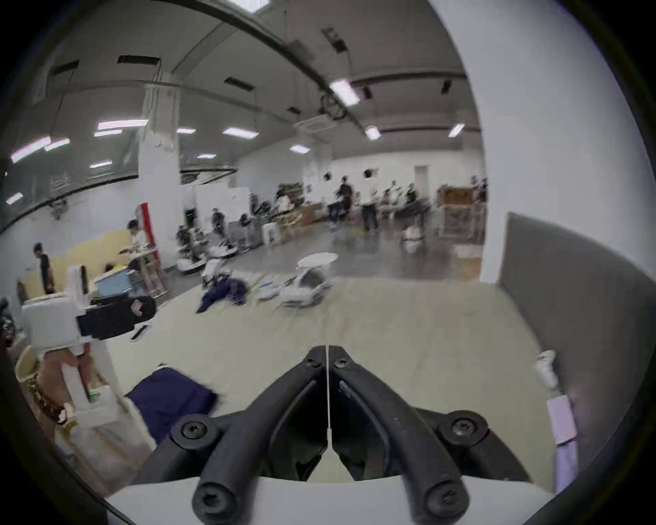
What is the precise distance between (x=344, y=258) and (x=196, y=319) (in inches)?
102.14

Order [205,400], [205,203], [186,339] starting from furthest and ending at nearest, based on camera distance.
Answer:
[205,203]
[186,339]
[205,400]

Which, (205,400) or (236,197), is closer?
(205,400)

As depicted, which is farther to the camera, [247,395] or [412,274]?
[412,274]

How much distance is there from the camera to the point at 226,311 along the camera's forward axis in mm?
863

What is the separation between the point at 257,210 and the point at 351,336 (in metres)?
5.136

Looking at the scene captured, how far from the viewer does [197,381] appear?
44.5cm

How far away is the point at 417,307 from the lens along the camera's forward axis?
0.736 m

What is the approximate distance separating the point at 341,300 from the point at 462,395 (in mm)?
625

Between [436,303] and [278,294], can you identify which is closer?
[436,303]

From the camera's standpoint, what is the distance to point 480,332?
20.18 inches

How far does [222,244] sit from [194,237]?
65.6cm

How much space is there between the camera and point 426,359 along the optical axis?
0.479 meters

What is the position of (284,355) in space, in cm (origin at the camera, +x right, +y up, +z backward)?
(-14.1, -29.8, -57.1)

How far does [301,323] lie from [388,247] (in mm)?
3120

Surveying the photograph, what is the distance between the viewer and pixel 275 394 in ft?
0.208

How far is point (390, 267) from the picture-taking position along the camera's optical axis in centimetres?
259.7

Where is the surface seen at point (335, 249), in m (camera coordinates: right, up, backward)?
(0.134, 0.263, -3.739)

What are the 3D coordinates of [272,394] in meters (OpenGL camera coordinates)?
(-0.022, -0.051, -0.063)

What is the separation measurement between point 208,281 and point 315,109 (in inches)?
213.41

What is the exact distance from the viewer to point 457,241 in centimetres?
330.6

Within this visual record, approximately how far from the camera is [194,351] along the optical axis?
57.9cm

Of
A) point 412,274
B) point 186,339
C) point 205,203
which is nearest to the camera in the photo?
point 186,339
